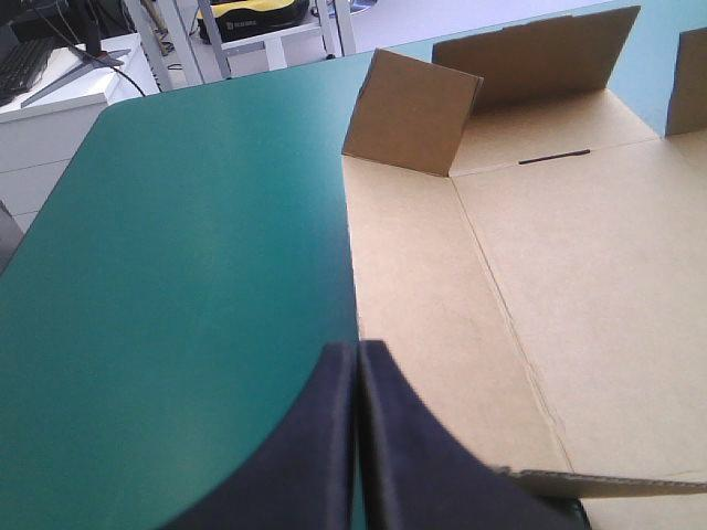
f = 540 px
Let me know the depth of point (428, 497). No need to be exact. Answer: Roughly 0.06m from the viewpoint.
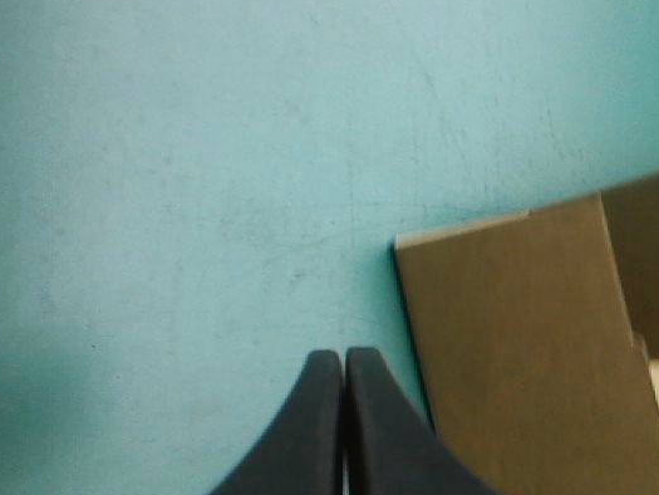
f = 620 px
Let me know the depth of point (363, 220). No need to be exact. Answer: Roughly 0.32m from the viewpoint.
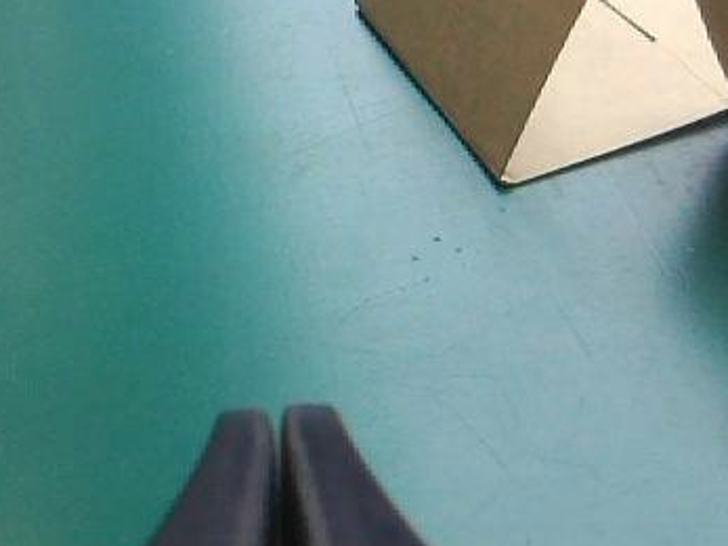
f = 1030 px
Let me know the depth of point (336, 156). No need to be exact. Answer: Roughly 0.46m from the viewpoint.
